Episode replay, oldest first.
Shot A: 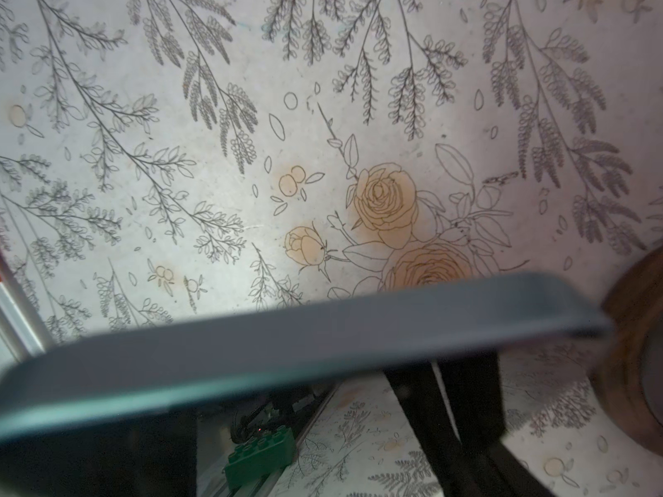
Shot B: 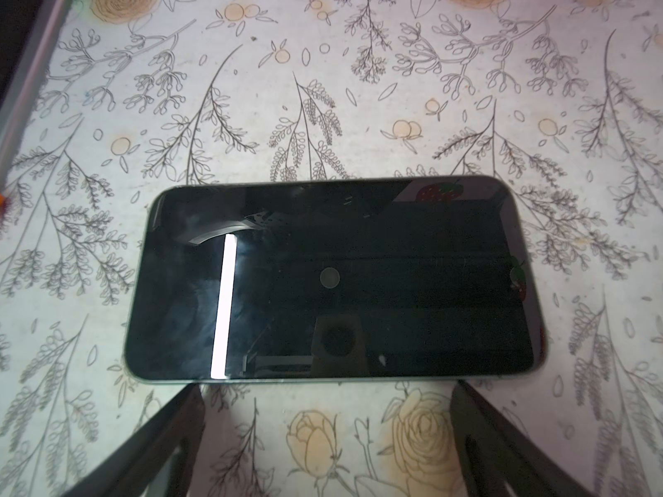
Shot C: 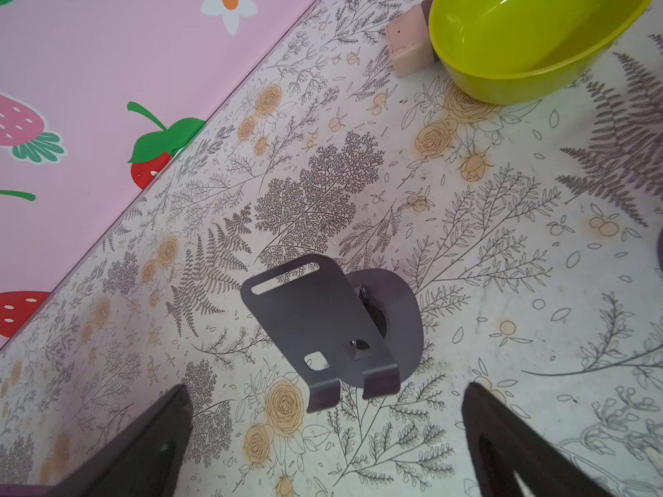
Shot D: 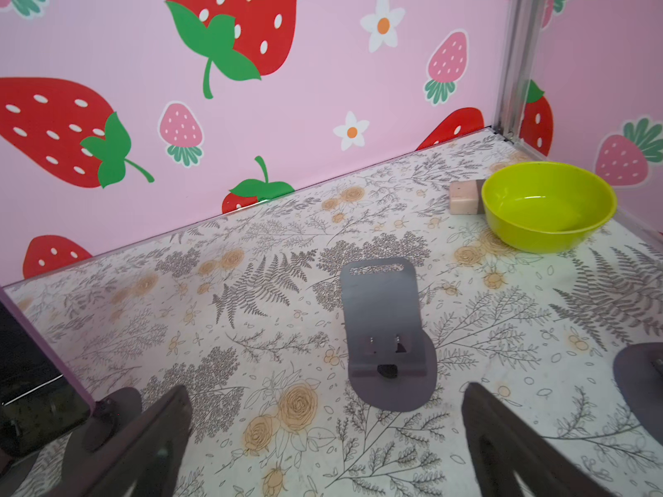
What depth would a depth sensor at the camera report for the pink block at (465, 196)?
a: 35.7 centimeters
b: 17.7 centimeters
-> a
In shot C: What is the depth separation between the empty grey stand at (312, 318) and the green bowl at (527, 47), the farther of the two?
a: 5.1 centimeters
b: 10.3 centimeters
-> a
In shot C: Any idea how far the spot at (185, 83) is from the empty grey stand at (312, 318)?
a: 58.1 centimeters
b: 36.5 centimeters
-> b
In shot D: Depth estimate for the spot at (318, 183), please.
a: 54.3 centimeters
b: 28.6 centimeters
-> a
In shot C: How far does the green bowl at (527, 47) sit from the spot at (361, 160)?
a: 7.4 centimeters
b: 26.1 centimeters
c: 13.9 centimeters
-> c
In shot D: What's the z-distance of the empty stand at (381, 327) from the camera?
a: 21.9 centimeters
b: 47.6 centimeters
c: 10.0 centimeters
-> a
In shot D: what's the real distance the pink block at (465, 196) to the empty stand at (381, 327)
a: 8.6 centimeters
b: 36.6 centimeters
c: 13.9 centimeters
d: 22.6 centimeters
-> d
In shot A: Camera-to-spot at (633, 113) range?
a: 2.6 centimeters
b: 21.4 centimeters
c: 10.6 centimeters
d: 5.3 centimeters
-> c
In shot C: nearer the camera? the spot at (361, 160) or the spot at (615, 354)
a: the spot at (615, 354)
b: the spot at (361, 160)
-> a
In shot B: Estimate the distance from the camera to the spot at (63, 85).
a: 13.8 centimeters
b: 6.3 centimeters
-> a
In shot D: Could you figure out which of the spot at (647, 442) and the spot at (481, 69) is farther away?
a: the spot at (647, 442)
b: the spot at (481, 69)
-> b
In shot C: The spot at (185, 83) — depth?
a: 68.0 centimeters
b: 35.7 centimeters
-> b
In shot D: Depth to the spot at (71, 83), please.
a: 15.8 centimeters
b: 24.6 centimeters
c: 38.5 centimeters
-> c
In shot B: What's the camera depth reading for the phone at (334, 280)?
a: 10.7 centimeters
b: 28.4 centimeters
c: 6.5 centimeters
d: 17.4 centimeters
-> a
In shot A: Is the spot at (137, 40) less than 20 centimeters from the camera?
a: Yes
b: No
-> a
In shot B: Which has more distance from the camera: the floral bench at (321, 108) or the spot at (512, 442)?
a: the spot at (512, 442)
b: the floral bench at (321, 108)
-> b
